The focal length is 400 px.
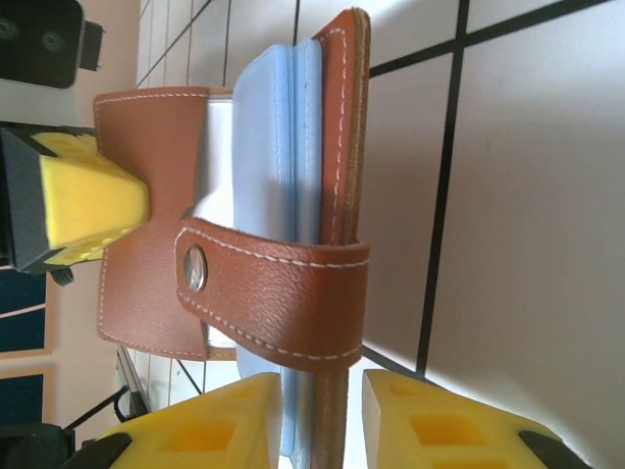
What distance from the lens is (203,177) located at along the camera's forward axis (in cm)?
14.3

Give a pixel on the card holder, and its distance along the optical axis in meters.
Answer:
(273, 290), 0.080 meters

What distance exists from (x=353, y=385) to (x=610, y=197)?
0.342 feet

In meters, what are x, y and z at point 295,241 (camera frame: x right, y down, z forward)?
(-0.004, 0.002, 0.094)

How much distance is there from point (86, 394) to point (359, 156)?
78.5 centimetres

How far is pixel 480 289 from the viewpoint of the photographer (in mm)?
106

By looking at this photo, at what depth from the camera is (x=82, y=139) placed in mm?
174

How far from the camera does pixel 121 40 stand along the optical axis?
0.644 metres

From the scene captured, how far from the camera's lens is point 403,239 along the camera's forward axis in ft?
0.430

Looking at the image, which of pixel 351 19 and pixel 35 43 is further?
pixel 35 43

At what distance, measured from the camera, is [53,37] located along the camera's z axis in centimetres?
18.4

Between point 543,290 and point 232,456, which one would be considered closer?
point 232,456

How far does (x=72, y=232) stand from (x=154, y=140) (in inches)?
1.76

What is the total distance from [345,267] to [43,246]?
128 millimetres

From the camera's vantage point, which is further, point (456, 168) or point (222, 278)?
point (456, 168)

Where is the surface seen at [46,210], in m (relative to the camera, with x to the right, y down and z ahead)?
(-0.095, -0.009, 0.143)

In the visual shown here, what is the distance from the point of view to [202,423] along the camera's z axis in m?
0.070

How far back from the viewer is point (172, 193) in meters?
0.147
